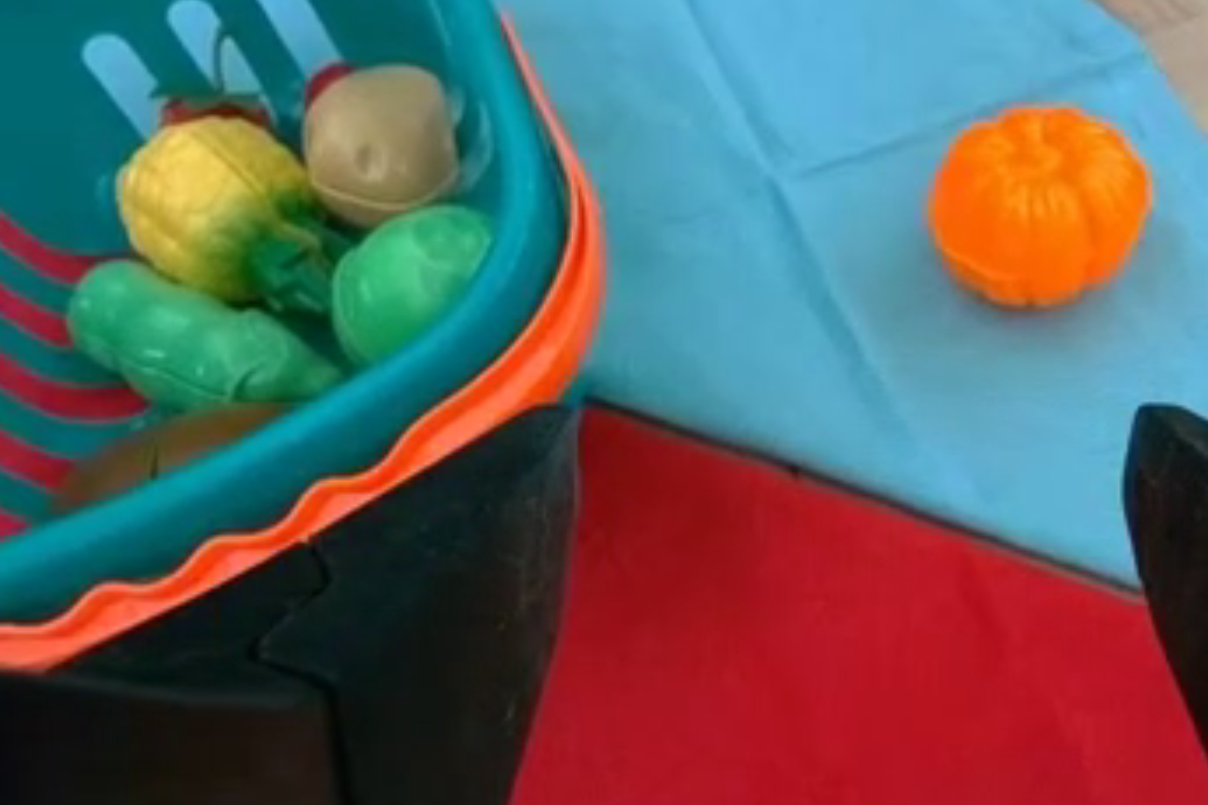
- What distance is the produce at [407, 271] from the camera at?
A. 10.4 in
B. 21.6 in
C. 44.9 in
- A.
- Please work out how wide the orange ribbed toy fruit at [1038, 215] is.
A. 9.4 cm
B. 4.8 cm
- B.
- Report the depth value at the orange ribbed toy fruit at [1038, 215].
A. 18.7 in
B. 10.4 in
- B.
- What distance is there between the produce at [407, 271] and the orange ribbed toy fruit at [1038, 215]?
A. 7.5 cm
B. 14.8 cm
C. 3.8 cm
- B.
